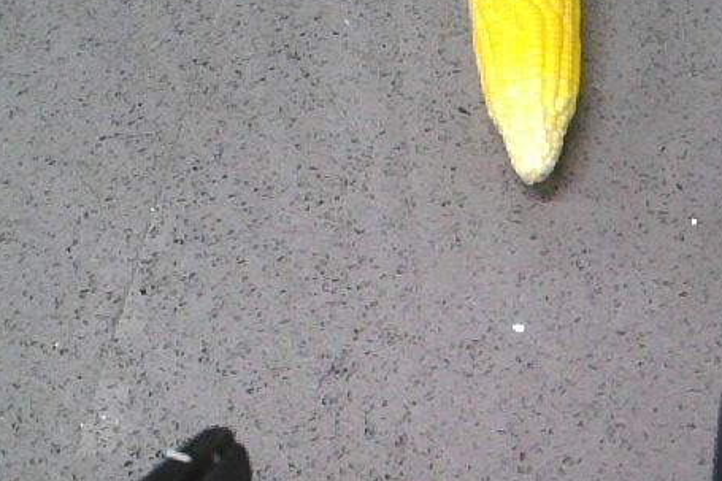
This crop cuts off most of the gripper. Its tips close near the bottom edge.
Q1. In the tool frame, what's the up-or-down component of the offset to the corn from the tool axis? I need it in millimeters.
A1. 48mm up

Q2. find the forward offset of the corn from the fingertips along the gripper's pointing direction
I need it in millimeters.
A2. 235mm

Q3. Which direction, left or right, aligns the end effector with the corn?
A3. right

